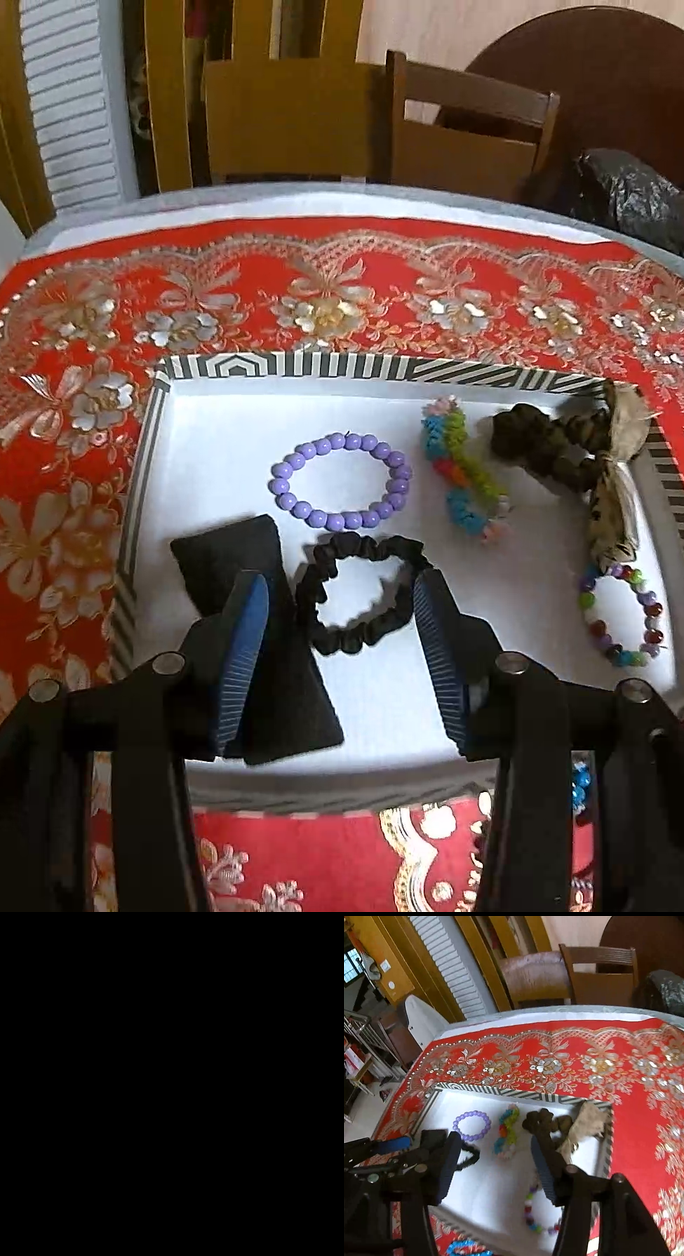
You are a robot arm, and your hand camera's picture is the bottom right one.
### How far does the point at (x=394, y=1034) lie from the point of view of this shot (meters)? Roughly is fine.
Somewhere near 0.89 meters.

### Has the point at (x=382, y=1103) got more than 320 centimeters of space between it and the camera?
No

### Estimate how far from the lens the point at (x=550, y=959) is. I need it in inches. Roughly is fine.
Roughly 25 inches.

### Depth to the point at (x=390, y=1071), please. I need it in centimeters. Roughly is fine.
That's 190 centimeters.

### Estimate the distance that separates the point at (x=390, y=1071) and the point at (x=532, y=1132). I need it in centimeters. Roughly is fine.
~244 centimeters

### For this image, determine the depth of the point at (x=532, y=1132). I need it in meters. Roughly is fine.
0.24 meters or so.

